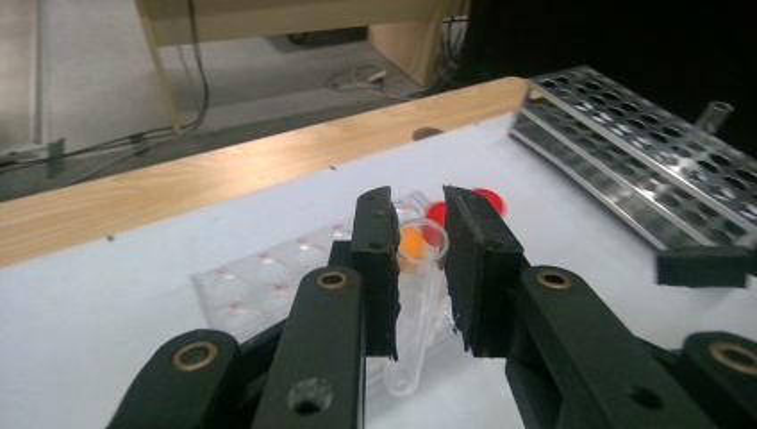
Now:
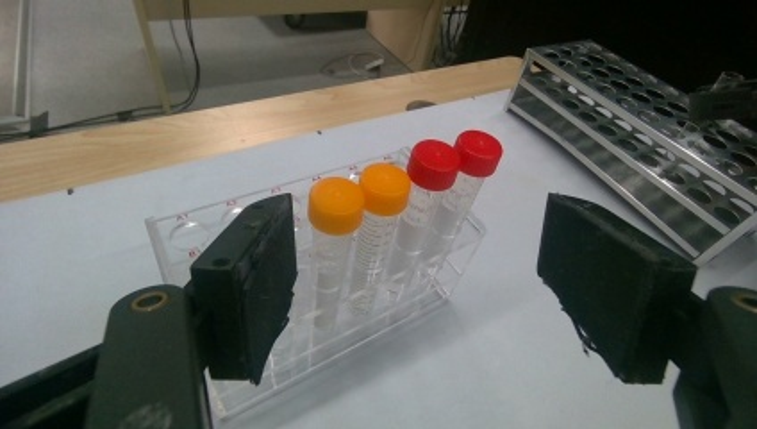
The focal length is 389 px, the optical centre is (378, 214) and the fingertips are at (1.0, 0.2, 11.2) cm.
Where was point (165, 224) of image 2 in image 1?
[206, 276]
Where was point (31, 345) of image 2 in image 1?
[88, 386]
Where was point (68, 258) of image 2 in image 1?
[115, 303]
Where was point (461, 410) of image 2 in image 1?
out of view
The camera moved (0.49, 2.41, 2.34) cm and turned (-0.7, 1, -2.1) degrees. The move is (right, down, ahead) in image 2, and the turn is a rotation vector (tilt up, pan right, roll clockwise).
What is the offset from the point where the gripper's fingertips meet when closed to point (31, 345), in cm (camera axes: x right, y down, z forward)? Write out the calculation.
Match in image 1: (88, 386)
Lens distortion: small
With the camera's turn undone = (88, 386) rotated by (0.7, -1, 2.1) degrees = (73, 372)
Shift in x = 73 - 31 = 42 px
Pixels from centre = 73 - 378 = -305 px
Depth = (focal length * move right - pixels from centre * move ahead) / shift = (389 * 0.49 - (-305) * 2.34) / 42 = (190.61 - (-713.7)) / 42 = 904.31 / 42 = 21.5 cm
Right of the camera ~ -19.4 cm
Down from the camera ~ 7.3 cm
Offset = (right, down, depth) - fingertips = (-19.4, 7.3, 21.5) - (1.0, 0.2, 11.2) = (-20.4, 7.1, 10.3) cm
Between the fingers? no
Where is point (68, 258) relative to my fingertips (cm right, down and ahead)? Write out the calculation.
Match in image 1: (115, 303)
Lens distortion: small
With the camera's turn undone = (115, 303) rotated by (0.7, -1, 2.1) degrees = (103, 289)
Shift in x = 103 - 68 = 35 px
Pixels from centre = 103 - 378 = -275 px
Depth = (focal length * move right - pixels from centre * move ahead) / shift = (389 * 0.49 - (-275) * 2.34) / 35 = (190.61 - (-643.5)) / 35 = 834.11 / 35 = 23.8 cm
Right of the camera ~ -19.1 cm
Down from the camera ~ 2.7 cm
Offset = (right, down, depth) - fingertips = (-19.1, 2.7, 23.8) - (1.0, 0.2, 11.2) = (-20.1, 2.5, 12.6) cm
Between the fingers? no
